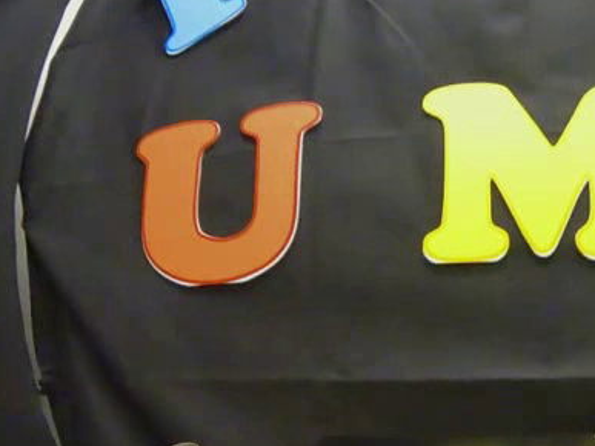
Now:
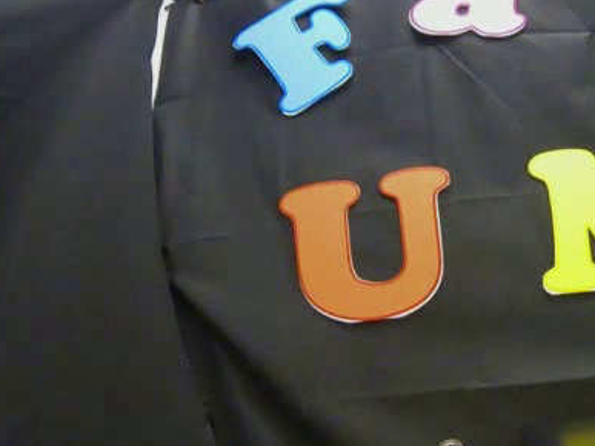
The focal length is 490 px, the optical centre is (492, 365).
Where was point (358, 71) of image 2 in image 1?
[252, 6]
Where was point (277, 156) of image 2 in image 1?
[149, 97]
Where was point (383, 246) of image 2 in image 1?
[234, 195]
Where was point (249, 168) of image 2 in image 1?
[121, 111]
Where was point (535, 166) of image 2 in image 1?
[431, 102]
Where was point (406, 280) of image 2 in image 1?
[253, 236]
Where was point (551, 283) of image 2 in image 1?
[433, 248]
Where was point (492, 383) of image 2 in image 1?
[338, 378]
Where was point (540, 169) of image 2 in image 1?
[436, 105]
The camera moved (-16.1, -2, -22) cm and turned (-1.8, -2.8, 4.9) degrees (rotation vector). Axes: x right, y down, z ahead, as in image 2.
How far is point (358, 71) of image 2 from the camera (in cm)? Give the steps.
Match in image 1: (252, 6)
Lens distortion: too large to triangulate
Estimated depth ≈ 71.1 cm
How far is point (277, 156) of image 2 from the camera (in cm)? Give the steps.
Match in image 1: (149, 97)
Lens distortion: too large to triangulate
Estimated depth ≈ 75.0 cm
